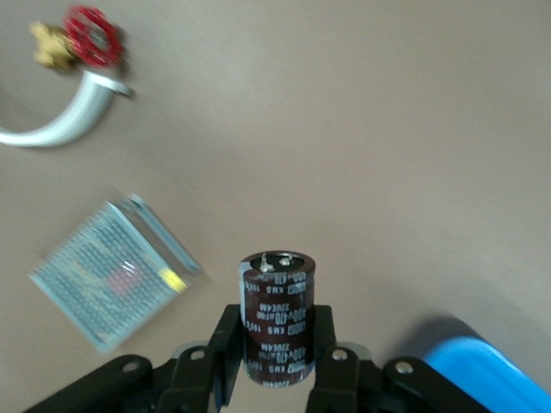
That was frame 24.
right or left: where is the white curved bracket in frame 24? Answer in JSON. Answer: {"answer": "left"}
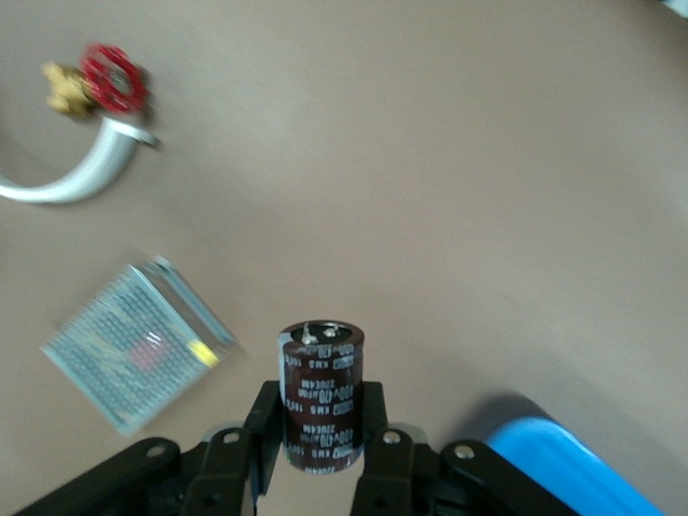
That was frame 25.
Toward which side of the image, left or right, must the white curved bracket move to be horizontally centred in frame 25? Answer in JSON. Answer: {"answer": "right"}
